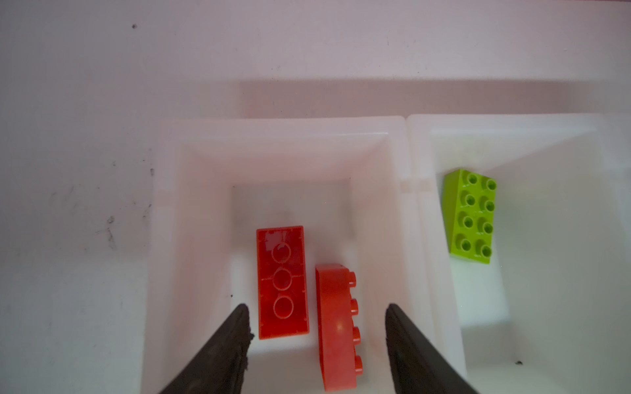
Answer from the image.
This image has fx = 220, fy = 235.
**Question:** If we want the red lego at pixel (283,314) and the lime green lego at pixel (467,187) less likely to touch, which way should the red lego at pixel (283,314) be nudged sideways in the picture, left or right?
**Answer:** Left.

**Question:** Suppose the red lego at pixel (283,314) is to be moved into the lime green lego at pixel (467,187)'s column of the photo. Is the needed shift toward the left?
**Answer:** No.

